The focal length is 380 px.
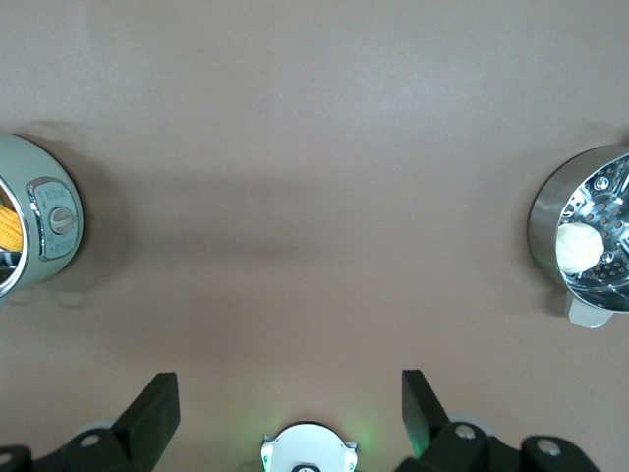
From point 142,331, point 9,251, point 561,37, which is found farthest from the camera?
point 142,331

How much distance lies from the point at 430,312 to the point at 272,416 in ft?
1.193

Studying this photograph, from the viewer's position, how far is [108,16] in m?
0.552

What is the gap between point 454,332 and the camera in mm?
658

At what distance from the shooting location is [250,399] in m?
0.722

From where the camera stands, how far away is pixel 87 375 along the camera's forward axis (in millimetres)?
729

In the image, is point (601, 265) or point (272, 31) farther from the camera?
point (601, 265)

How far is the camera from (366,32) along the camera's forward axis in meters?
0.538

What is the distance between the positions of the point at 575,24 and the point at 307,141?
40.4 centimetres

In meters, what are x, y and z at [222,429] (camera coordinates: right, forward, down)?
(-0.186, 0.746, 0.378)

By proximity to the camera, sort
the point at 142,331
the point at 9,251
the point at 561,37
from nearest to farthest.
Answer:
the point at 561,37, the point at 9,251, the point at 142,331

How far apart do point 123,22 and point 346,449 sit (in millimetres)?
823

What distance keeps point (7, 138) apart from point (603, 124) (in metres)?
0.876

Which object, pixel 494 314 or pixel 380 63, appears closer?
pixel 380 63

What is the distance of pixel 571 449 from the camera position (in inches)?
3.69

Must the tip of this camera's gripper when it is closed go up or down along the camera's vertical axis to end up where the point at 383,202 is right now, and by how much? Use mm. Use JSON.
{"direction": "up", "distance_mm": 116}

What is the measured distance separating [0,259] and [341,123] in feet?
1.889

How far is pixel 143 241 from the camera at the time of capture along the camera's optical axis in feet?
2.120

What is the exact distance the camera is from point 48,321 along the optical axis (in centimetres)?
70.1

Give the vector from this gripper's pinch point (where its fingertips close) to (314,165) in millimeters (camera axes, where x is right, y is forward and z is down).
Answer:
(6, 430, -172)

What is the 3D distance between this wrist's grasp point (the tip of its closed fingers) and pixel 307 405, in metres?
0.612

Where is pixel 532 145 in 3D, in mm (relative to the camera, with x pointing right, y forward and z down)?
(323, 566, -139)

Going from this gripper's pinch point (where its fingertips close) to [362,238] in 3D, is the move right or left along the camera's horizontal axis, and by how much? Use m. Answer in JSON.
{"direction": "right", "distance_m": 0.084}

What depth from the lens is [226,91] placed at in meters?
0.571

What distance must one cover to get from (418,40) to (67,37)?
20.41 inches

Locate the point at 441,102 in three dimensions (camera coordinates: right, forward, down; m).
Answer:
(0.184, 0.557, -0.198)

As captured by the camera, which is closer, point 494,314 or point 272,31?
point 272,31
